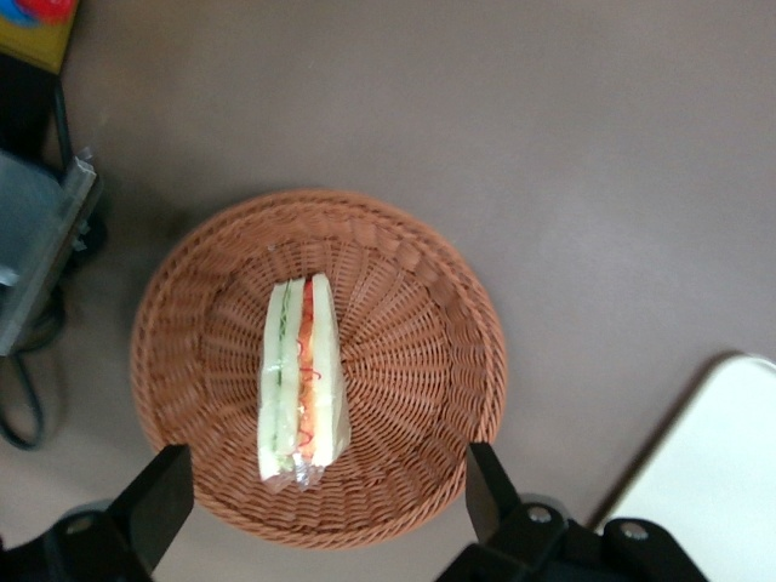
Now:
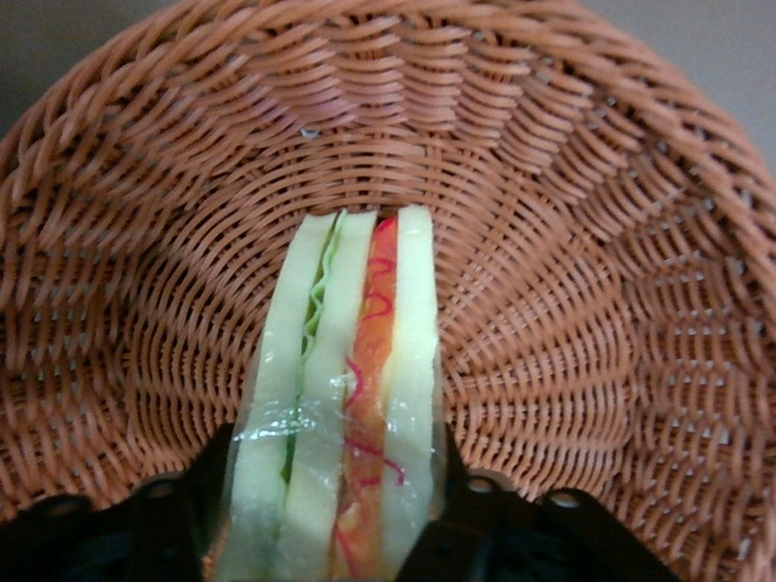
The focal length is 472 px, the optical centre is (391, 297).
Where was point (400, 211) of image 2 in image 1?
[313, 277]
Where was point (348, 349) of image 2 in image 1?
[296, 336]
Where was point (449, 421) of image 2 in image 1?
[356, 367]
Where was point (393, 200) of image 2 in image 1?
[313, 271]
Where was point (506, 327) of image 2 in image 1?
[375, 319]
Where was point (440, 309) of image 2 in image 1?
[345, 316]
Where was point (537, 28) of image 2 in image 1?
[345, 206]
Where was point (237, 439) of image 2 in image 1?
[259, 375]
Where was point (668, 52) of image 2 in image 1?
[427, 182]
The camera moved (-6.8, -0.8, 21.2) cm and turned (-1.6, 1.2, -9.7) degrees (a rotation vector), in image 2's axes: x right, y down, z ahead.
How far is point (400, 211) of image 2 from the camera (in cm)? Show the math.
Same point in image 1: (313, 277)
Lens distortion: small
Corrected for the turn = (313, 277) rotated by (1.6, -1.2, 9.7) degrees = (308, 250)
Shift in x = 308 - 400 = -92 px
Pixels from centre = 308 - 391 = -83 px
Depth = (focal length × move right - pixels from centre × move ahead) / shift = (472 × (-6.8) - (-83) × 21.2) / (-92) = (-3209.6 - (-1759.6)) / (-92) = -1450 / (-92) = 15.8 cm
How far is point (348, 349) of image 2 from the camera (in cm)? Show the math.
Same point in image 1: (296, 336)
Lens distortion: small
Corrected for the turn = (296, 336) rotated by (1.6, -1.2, 9.7) degrees = (282, 306)
Shift in x = 282 - 348 = -66 px
Pixels from centre = 282 - 391 = -109 px
Depth = (focal length × move right - pixels from centre × move ahead) / shift = (472 × (-6.8) - (-109) × 21.2) / (-66) = (-3209.6 - (-2310.8)) / (-66) = -898.8 / (-66) = 13.6 cm
